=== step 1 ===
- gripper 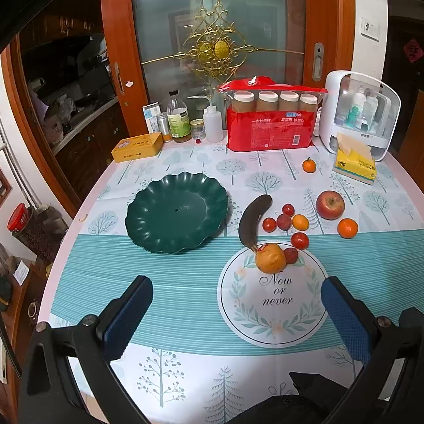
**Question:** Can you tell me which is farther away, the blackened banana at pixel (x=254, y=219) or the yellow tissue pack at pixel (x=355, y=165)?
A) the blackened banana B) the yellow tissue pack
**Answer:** B

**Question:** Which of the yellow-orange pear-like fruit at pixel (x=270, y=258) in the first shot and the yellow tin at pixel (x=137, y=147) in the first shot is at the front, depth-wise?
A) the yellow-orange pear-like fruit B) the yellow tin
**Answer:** A

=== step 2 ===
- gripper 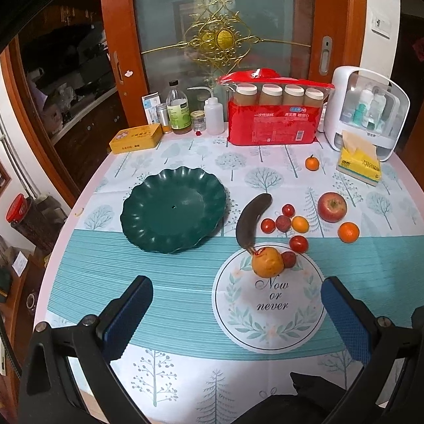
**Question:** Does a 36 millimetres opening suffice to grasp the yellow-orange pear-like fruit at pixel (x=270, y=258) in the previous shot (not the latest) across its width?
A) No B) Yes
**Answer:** A

